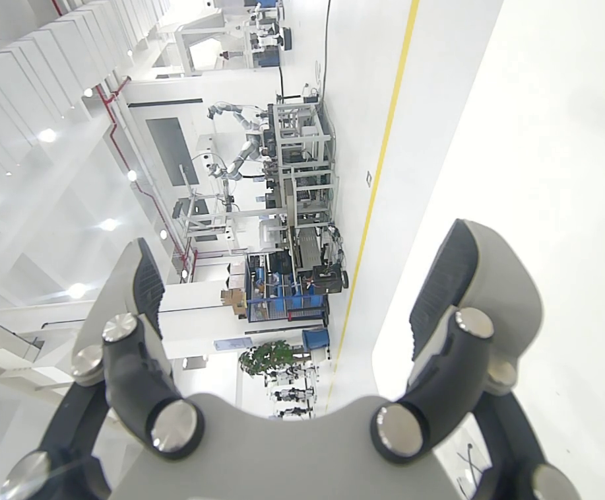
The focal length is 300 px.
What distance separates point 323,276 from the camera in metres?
4.39

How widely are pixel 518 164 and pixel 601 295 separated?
0.12 metres

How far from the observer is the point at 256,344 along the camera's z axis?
6.22m

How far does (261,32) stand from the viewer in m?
5.55

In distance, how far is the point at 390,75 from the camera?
212.2cm

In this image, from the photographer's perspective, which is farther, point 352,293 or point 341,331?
point 341,331

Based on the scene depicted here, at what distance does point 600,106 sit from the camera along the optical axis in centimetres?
19.1

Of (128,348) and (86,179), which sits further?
(86,179)

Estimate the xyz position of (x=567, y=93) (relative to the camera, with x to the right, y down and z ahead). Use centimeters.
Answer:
(19.1, -11.4, 20.9)

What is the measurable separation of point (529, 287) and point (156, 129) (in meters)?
7.43

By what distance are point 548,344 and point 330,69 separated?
14.416ft

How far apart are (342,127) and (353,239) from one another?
141.9 centimetres

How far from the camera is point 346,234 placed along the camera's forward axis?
4030mm

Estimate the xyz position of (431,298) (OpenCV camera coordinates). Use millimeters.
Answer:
(41, 15, 98)

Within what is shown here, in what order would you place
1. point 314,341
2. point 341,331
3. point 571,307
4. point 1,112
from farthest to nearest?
point 314,341 > point 341,331 > point 1,112 > point 571,307

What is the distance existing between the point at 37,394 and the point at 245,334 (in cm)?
404.5

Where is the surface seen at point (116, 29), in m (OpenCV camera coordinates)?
(-3.032, -3.595, 4.280)

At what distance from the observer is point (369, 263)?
316.1cm

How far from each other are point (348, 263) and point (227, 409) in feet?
13.32

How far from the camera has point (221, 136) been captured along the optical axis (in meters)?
6.04

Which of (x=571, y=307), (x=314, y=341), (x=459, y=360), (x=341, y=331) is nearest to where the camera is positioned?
(x=459, y=360)

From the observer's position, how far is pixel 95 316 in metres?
0.09

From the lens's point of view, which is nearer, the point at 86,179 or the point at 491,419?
the point at 491,419
